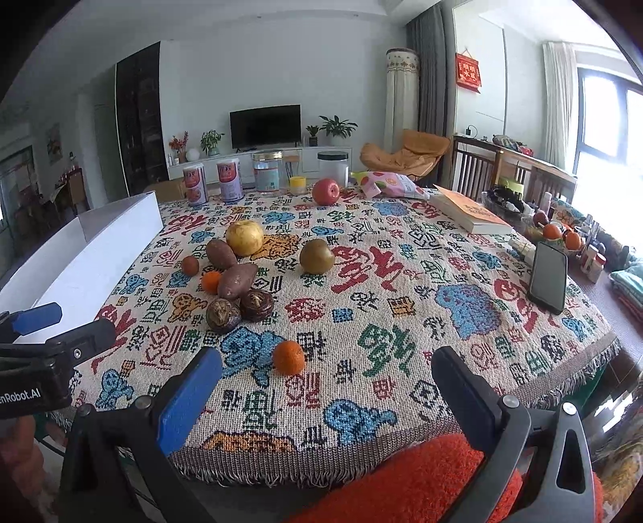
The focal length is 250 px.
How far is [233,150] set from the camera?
2.719m

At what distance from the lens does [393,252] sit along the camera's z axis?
410 millimetres

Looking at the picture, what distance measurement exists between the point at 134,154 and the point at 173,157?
0.679 meters

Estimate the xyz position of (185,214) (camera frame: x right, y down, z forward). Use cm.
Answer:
(-38.8, -17.3, 59.2)

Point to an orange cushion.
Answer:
(422, 479)

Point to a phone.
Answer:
(549, 277)

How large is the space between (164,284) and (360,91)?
3177 mm

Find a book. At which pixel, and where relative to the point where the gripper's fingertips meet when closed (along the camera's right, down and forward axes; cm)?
[470,211], offset (34.6, -19.3, 37.4)

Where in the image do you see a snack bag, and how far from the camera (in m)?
(386, 183), 0.628 m

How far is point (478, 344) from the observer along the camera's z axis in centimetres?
24.1

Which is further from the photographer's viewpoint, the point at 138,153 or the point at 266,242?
the point at 138,153

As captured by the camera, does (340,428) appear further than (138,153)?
No

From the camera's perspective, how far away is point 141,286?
333 mm

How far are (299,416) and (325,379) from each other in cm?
4.4

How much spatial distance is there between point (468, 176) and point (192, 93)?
11.087 feet

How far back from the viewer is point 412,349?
0.243m

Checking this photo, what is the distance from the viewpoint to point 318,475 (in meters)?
0.148

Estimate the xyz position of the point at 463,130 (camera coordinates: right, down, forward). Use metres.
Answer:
(1.438, -1.523, 1.958)

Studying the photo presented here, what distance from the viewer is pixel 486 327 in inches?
10.24

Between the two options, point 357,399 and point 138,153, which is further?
point 138,153

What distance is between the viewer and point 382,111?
8.424ft
